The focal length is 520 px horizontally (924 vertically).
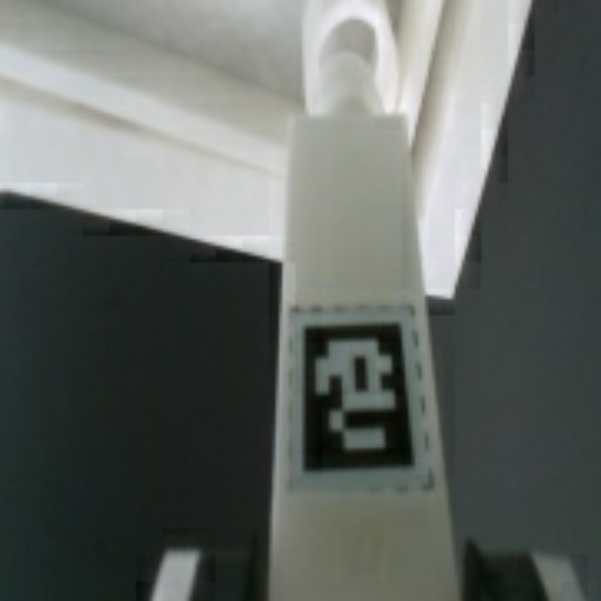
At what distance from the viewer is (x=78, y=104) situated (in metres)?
0.185

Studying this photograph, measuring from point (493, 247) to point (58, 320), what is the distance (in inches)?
7.86

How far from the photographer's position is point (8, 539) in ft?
0.947

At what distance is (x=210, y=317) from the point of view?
0.246 metres

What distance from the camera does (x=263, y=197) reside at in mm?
197

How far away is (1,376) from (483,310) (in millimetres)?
229

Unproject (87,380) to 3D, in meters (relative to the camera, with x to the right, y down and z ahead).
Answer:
(-0.101, 0.021, 0.255)

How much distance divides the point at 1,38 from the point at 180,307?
92 mm

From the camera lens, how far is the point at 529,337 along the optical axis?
0.848ft

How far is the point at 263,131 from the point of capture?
0.641 feet

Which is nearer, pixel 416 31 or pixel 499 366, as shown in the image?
pixel 416 31

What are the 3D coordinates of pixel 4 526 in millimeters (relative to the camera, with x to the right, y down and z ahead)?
(-155, 67, 285)

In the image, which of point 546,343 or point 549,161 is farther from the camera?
point 546,343

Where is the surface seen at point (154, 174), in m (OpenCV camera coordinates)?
(-0.052, -0.025, 0.191)

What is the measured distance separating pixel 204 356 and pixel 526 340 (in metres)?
0.160

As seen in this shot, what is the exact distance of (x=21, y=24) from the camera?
18.8 centimetres

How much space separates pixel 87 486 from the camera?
27.8 cm

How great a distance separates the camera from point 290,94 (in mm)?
211

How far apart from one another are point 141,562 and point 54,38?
0.572 ft

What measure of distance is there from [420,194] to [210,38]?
0.087 m

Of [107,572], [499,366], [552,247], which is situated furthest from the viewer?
[107,572]

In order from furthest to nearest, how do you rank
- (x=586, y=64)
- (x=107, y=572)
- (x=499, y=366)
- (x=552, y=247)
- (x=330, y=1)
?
(x=107, y=572) > (x=499, y=366) > (x=552, y=247) > (x=586, y=64) > (x=330, y=1)

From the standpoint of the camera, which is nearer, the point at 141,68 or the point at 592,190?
the point at 141,68
